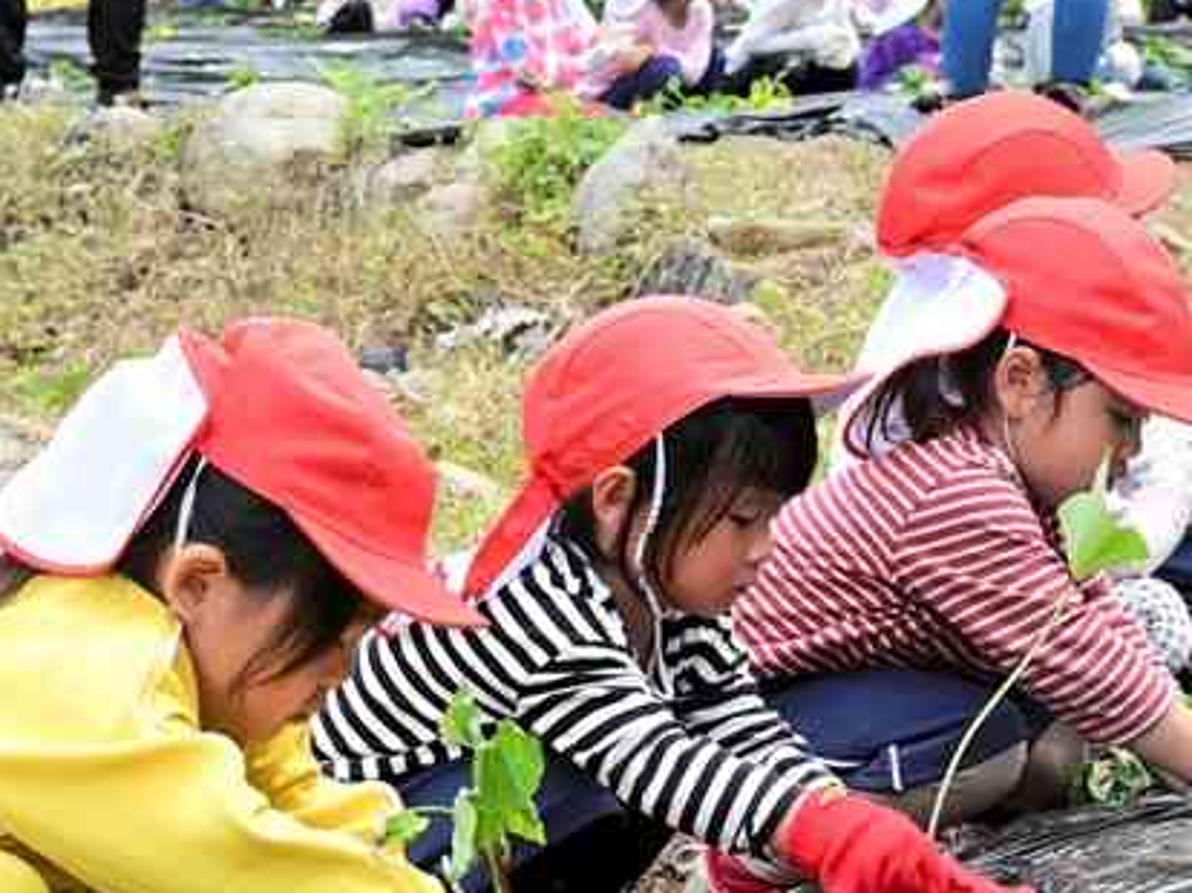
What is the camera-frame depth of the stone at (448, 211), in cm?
705.5
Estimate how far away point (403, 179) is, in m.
7.31
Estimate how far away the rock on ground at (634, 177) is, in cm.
679.3
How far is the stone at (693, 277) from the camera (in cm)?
645.3
